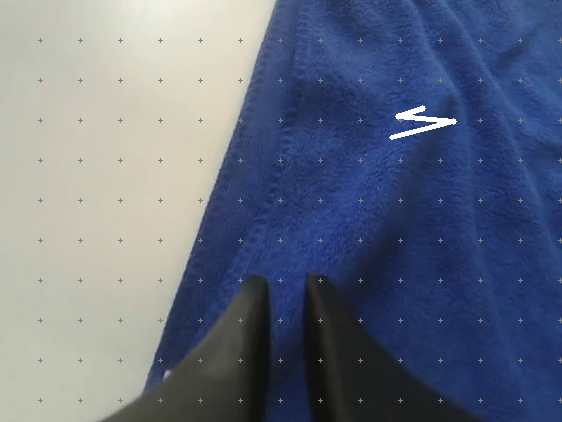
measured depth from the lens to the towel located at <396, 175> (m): 0.194
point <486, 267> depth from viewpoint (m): 0.191
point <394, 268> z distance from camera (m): 0.192
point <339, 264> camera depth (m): 0.181
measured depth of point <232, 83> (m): 0.213
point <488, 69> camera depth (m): 0.220
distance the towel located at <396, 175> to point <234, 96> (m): 0.086
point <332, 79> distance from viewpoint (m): 0.203
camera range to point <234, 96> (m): 0.211
